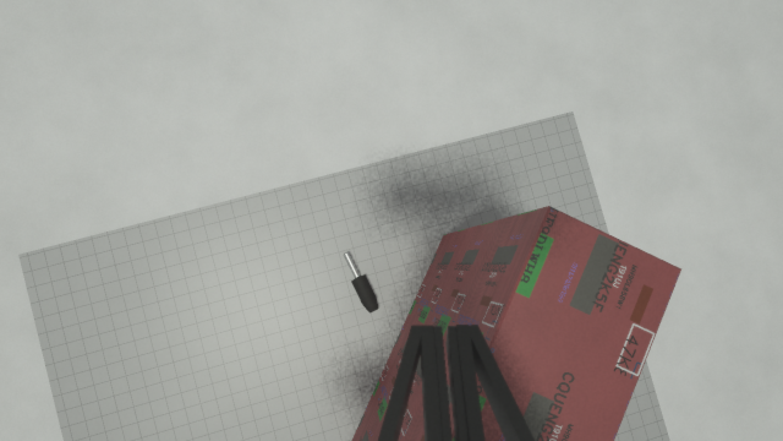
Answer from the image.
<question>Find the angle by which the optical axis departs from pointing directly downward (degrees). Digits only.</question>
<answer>7</answer>
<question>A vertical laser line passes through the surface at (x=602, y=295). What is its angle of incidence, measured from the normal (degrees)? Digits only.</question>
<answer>0</answer>
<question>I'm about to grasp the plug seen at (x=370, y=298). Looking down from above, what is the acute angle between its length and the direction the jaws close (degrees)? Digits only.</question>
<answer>64</answer>
